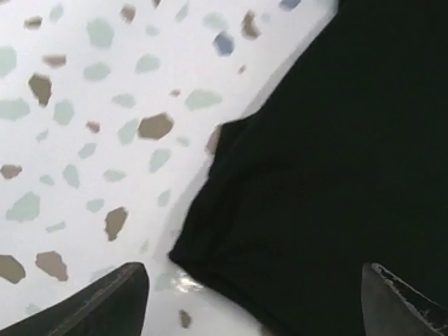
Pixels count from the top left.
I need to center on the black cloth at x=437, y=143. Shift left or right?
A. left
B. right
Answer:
B
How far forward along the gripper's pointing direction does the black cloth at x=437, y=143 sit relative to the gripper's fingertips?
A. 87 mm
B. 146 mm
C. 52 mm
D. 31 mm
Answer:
B
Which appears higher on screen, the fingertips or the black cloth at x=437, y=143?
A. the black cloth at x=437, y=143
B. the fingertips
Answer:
A
